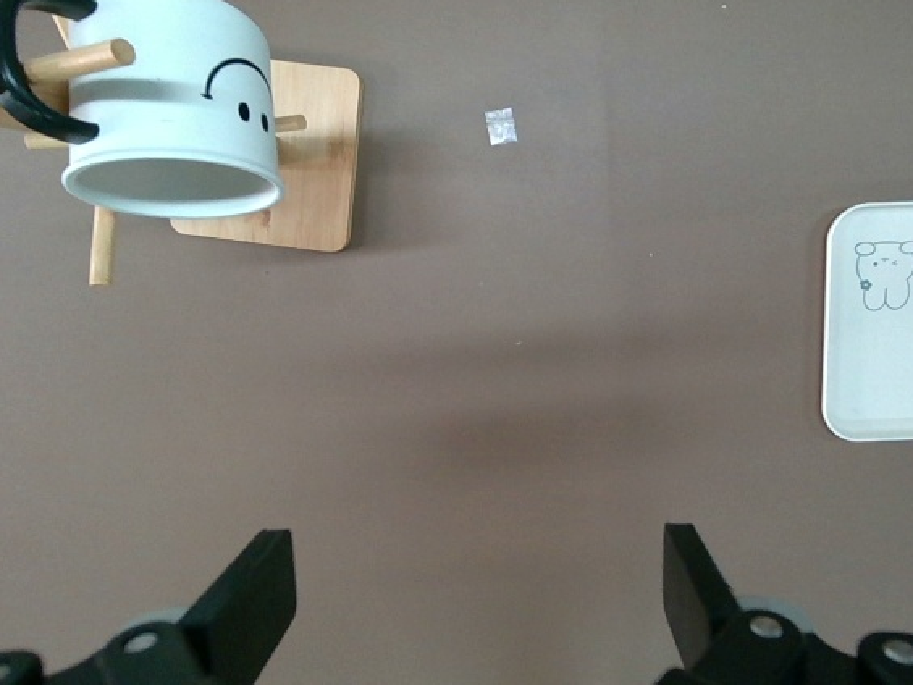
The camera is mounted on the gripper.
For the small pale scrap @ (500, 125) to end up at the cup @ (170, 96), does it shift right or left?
left
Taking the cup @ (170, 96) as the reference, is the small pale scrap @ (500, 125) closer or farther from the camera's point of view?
farther
